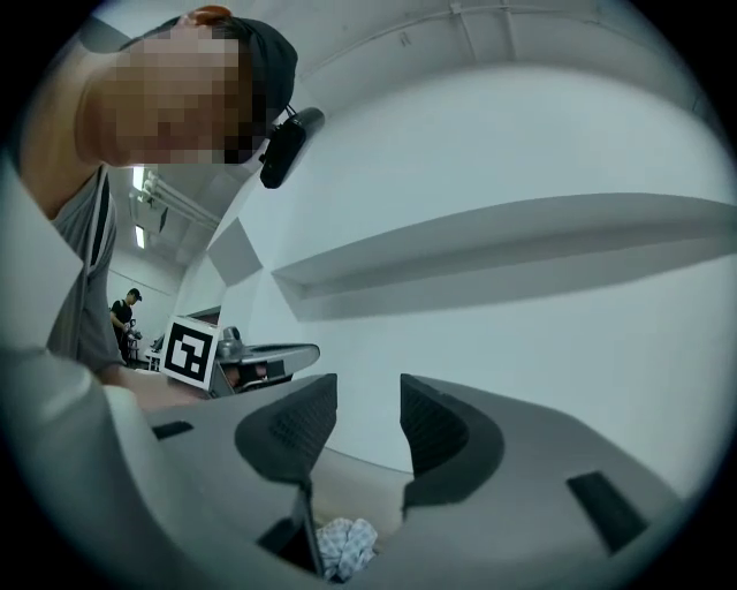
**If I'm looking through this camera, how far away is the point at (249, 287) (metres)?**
0.562 metres.

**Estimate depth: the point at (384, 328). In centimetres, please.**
46.4 centimetres.

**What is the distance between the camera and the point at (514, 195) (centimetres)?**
24.9 centimetres.

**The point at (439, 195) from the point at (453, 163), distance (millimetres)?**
121 millimetres.

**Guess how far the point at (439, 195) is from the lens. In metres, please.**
0.333 metres.

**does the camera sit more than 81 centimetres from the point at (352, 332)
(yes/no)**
No.

